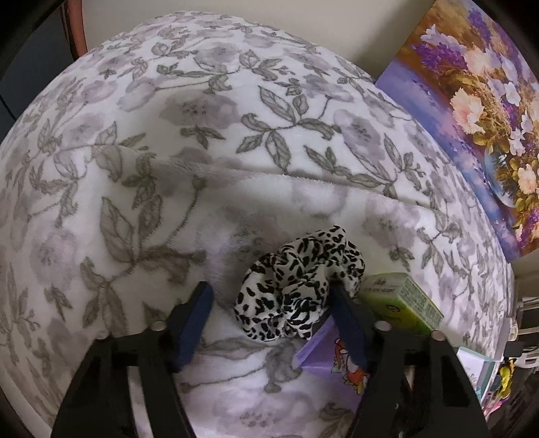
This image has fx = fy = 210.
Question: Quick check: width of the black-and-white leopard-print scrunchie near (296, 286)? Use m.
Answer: Maybe 0.046 m.

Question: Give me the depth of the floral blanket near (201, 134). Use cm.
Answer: Roughly 15.0 cm.

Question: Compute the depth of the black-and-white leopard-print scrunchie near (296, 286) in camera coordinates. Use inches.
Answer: Roughly 4.0 in from the viewpoint.

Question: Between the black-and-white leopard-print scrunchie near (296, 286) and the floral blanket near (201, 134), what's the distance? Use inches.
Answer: I get 5.4 in.

